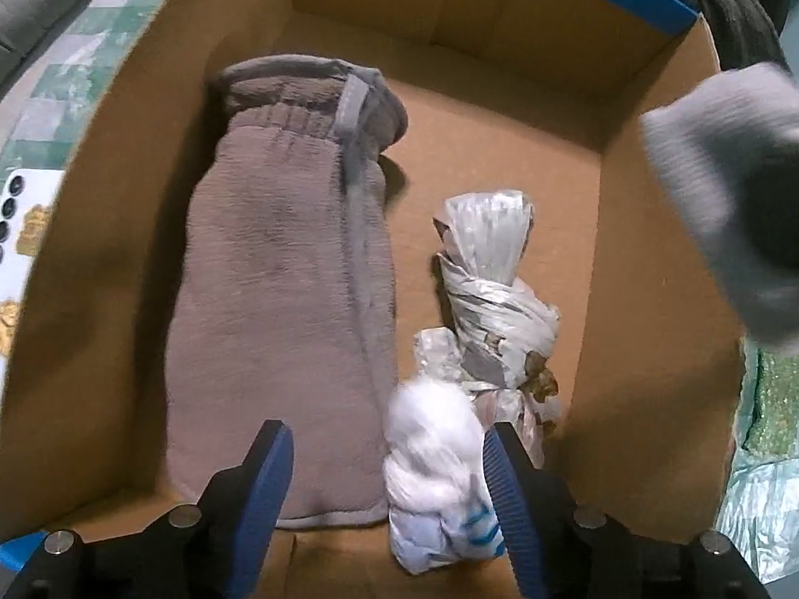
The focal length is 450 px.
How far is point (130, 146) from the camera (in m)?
0.13
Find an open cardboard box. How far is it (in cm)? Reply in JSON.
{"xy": [642, 298], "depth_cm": 18.6}
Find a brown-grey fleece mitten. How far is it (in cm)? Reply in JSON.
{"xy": [279, 276], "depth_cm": 17.5}
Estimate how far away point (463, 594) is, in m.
0.17
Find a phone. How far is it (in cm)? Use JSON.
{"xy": [1, 276], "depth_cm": 18.6}
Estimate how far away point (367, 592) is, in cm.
15.4
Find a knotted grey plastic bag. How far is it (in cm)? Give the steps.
Position in the image: (490, 276)
Edges: (477, 193), (521, 386)
Size in pixels = √((521 - 477)² + (386 - 193)²) = 198 px
Physical size ≈ 8.5 cm
Depth = focal length × physical size / size in pixels = 450 × 8.5 / 198 = 19.3 cm
